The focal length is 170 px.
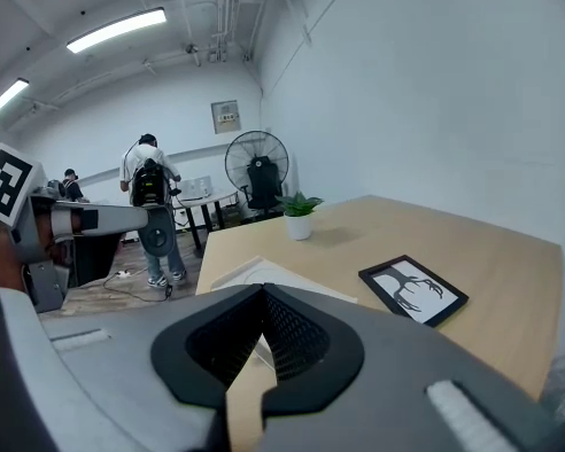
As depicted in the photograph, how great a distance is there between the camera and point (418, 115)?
0.59 m

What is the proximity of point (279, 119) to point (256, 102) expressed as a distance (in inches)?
36.41

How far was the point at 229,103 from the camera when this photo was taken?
243.7cm

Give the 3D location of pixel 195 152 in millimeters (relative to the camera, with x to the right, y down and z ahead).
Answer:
(-1481, -1246, 2553)

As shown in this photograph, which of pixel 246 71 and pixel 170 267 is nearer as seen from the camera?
pixel 170 267

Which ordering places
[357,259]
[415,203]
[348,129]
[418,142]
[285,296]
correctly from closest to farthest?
[285,296] → [357,259] → [418,142] → [415,203] → [348,129]

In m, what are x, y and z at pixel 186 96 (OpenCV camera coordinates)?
(-1.608, -2.158, 2.160)

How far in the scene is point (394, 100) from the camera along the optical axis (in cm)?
66.5

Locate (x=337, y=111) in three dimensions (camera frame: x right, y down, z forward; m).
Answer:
(0.427, -0.837, 1.102)

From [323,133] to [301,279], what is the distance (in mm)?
1400

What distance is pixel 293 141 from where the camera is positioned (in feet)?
6.44

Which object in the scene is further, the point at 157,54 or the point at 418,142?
the point at 157,54

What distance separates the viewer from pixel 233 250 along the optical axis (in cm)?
63.1

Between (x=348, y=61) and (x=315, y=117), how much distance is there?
61.5 cm

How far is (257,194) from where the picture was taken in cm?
251.4

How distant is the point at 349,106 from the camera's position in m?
0.96

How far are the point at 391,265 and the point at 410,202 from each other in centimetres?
60.6

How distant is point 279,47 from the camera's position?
1425mm

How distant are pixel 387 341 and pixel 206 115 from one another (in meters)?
3.29

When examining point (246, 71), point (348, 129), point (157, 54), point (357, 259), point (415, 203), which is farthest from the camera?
point (246, 71)

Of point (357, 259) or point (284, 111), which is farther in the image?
point (284, 111)

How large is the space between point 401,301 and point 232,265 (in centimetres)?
45.8

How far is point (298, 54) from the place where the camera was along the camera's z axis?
120.5 centimetres
